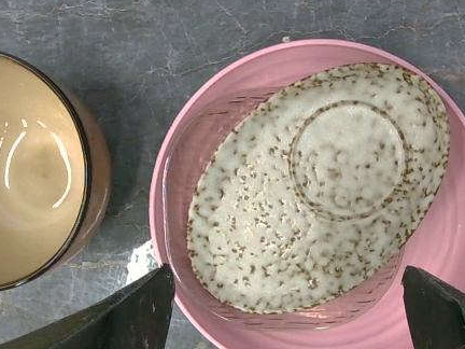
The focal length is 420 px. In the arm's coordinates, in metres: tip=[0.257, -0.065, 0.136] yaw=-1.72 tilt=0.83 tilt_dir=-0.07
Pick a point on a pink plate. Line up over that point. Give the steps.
Pink plate: pixel (449, 246)
Going straight down, the gripper lands at: (303, 249)
Offset right in the picture ≈ 0.088 m
Offset up in the picture ≈ 0.000 m
Picture right, in the arm's axes = (cos(yaw), sin(yaw)) = (cos(-1.72), sin(-1.72)) = (-0.149, -0.989)
Picture up, in the arm's axes = (-sin(yaw), cos(yaw)) = (0.989, -0.149)
Move = offset right × picture right + offset up × picture up = 0.088 × (-0.149, -0.989) + 0.000 × (0.989, -0.149) = (-0.013, -0.087) m
Target = tip + move = (0.257, -0.065) + (-0.013, -0.087) = (0.244, -0.152) m
Distance to move = √((-0.013)² + (-0.087)²) = 0.088 m
Lined up to begin with (within 0.02 m)? 0.088 ≥ 0.02, so no
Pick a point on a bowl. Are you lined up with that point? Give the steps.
Bowl: pixel (30, 163)
Going straight down, the gripper lands at: (303, 249)
Offset right in the picture ≈ -0.182 m
Offset up in the picture ≈ 0.055 m
Picture right, in the arm's axes = (cos(yaw), sin(yaw)) = (cos(-1.72), sin(-1.72)) = (-0.149, -0.989)
Picture up, in the arm's axes = (-sin(yaw), cos(yaw)) = (0.989, -0.149)
Move = offset right × picture right + offset up × picture up = -0.182 × (-0.149, -0.989) + 0.055 × (0.989, -0.149) = (0.082, 0.172) m
Target = tip + move = (0.257, -0.065) + (0.082, 0.172) = (0.339, 0.107) m
Distance to move = √(0.082² + 0.172²) = 0.191 m
Lined up (within 0.02 m)? 0.191 ≥ 0.02, so no
